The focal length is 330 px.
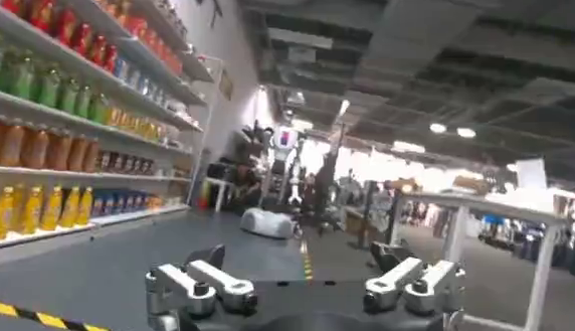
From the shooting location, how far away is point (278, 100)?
282.04 inches

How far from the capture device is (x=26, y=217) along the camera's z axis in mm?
1639

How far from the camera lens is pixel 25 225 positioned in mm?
1637

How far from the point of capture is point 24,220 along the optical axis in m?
1.637
